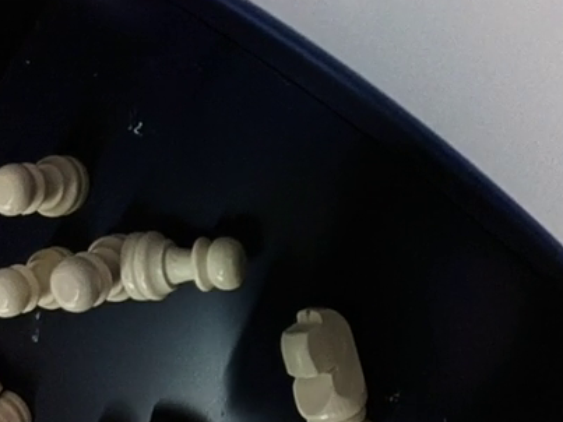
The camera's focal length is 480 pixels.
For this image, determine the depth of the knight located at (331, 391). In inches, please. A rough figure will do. 4 inches
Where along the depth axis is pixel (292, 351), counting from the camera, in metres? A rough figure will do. 0.10 metres
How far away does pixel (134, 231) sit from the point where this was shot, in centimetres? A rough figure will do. 12 centimetres
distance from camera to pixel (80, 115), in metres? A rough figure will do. 0.12 metres
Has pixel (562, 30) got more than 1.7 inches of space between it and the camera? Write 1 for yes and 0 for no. 1
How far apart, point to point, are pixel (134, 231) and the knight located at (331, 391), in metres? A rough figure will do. 0.06 metres
